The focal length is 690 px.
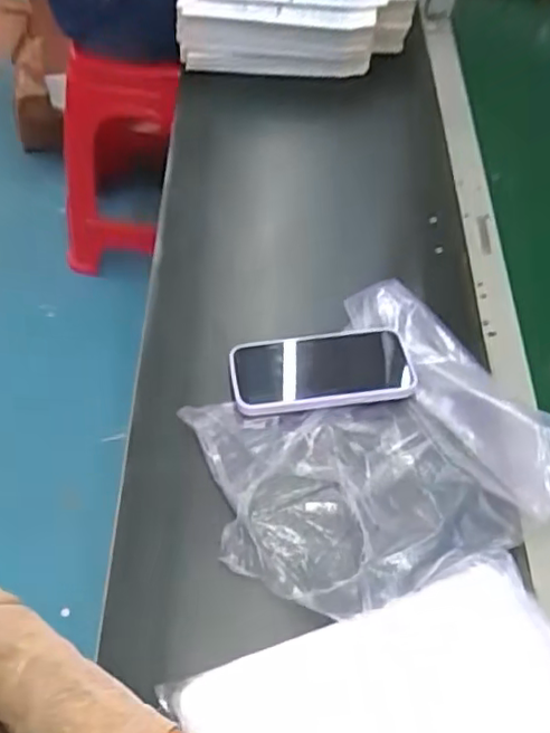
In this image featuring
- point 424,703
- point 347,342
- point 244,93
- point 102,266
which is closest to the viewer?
point 424,703

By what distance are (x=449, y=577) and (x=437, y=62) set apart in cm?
73.4

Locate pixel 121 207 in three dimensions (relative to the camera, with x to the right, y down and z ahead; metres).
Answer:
(-0.382, -0.365, 1.774)

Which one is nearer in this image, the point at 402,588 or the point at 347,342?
the point at 402,588

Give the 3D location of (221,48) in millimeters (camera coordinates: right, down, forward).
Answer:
(-66, -344, 874)

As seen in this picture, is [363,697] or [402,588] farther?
[402,588]

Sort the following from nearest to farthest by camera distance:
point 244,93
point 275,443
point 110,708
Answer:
point 110,708, point 275,443, point 244,93

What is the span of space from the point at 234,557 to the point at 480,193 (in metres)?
0.504

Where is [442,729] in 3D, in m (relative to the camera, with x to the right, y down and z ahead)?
(0.105, 0.228, 0.403)

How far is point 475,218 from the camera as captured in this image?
75.6 cm

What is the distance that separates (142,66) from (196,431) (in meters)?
0.977

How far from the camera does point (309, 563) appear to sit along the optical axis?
19.24 inches

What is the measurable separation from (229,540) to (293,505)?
0.203ft

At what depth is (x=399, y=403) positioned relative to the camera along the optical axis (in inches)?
23.03

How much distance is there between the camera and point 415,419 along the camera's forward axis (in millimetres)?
576

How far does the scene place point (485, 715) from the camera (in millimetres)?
406

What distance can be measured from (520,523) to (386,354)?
7.91 inches

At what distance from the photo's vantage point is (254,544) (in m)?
0.495

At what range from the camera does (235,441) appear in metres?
0.564

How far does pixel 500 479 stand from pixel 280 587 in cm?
18.7

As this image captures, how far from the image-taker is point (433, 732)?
0.403 metres

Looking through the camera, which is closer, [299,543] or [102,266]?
[299,543]

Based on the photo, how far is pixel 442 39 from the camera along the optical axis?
988 millimetres
